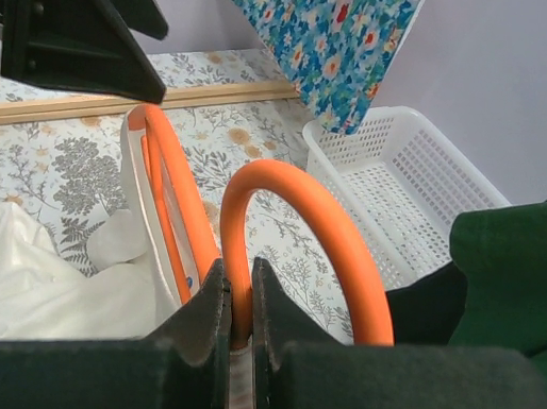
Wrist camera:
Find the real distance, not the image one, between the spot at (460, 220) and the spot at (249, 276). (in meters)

0.233 meters

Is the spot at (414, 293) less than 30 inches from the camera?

yes

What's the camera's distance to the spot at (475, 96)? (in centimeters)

67.1 centimeters

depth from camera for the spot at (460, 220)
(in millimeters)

306 millimeters

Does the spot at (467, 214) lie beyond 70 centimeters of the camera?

no

